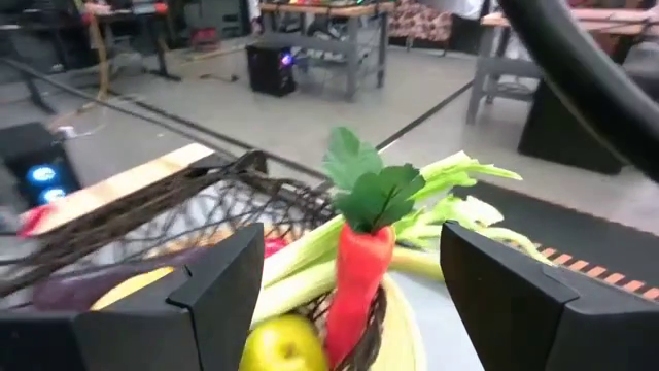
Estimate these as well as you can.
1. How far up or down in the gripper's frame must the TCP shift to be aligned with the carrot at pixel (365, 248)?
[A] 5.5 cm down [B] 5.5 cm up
A
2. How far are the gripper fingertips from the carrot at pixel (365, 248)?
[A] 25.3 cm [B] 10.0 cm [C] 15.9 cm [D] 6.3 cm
B
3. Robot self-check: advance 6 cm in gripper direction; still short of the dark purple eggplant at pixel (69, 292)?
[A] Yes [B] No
A
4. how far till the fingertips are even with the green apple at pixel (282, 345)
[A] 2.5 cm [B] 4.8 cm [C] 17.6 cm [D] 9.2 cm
D
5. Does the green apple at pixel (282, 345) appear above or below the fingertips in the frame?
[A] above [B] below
B
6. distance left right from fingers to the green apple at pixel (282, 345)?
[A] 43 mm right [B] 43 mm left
B
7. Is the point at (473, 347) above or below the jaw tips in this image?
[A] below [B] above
A
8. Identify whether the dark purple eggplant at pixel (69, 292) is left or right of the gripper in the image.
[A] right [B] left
B
